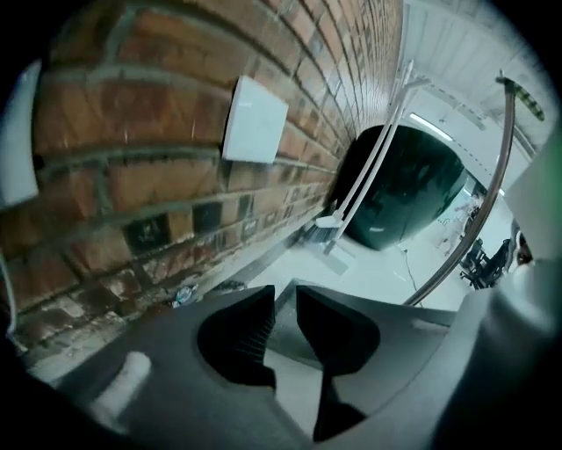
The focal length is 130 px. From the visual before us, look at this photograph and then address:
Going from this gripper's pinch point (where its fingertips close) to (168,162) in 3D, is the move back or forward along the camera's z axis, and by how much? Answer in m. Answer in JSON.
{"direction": "back", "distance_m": 0.022}

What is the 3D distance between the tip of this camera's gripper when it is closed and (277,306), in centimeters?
30.3

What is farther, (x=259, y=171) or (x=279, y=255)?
(x=279, y=255)

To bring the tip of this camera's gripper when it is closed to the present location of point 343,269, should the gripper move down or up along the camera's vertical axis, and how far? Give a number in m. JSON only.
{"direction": "down", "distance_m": 0.140}

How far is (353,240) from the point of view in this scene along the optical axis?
0.835 metres

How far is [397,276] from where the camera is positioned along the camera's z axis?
2.122ft

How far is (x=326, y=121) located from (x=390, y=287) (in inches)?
31.56

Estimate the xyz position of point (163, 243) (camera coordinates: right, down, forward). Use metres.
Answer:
(-0.136, 0.022, 0.120)

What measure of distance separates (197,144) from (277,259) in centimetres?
45.4

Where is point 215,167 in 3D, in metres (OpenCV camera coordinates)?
(-0.076, -0.062, 0.133)

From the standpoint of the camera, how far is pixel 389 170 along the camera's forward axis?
21.55 inches

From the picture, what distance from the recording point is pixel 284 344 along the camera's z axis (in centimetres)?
26.2

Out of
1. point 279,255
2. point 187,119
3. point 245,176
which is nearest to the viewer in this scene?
point 187,119

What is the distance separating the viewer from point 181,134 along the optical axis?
0.085 m

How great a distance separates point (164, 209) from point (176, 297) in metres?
0.166

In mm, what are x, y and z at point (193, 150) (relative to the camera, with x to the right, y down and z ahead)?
(-84, -68, 102)

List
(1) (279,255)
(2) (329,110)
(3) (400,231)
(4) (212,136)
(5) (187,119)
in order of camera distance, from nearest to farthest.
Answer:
1. (5) (187,119)
2. (4) (212,136)
3. (2) (329,110)
4. (1) (279,255)
5. (3) (400,231)

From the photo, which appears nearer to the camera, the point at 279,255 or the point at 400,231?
the point at 279,255

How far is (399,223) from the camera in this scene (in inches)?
25.72

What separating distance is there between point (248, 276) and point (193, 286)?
16.7 centimetres

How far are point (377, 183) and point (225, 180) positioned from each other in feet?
2.551

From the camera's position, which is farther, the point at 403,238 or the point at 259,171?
the point at 403,238

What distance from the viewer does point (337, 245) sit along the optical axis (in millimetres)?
581

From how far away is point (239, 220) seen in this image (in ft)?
0.726

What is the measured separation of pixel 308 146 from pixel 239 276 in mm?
344

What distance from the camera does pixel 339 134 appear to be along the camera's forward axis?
397 mm

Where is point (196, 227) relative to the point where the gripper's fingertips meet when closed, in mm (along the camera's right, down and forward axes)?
(-119, -48, 42)
